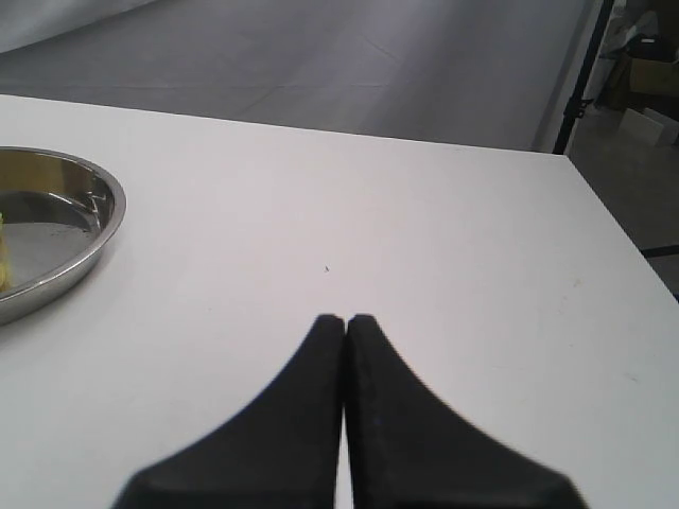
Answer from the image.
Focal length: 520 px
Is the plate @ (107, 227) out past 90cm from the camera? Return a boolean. False
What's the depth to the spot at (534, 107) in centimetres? 123.6
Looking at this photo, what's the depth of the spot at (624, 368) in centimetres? 38.6
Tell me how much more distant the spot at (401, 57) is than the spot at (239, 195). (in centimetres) 63.4
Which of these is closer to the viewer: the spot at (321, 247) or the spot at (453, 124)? spot at (321, 247)
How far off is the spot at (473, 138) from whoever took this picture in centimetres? 127.5
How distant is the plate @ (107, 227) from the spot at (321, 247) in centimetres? 17.7
